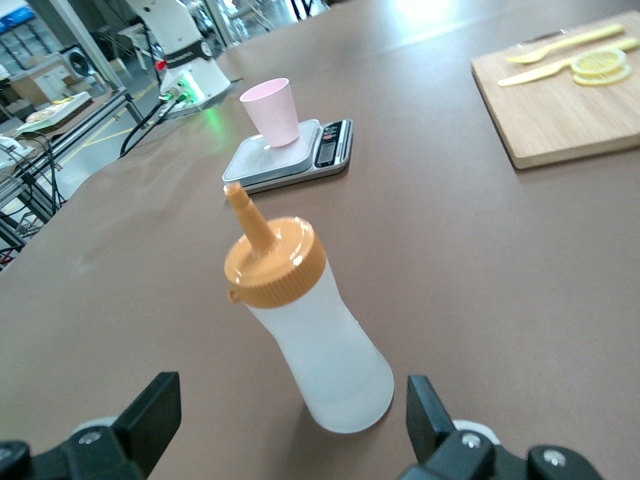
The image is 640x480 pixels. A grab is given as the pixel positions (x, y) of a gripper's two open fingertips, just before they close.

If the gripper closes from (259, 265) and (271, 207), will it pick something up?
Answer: Yes

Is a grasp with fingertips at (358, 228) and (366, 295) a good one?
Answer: No

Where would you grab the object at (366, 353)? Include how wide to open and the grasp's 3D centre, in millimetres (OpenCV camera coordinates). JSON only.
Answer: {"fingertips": [[211, 249], [307, 209]], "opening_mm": 56, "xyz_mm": [-34, -6, 207]}

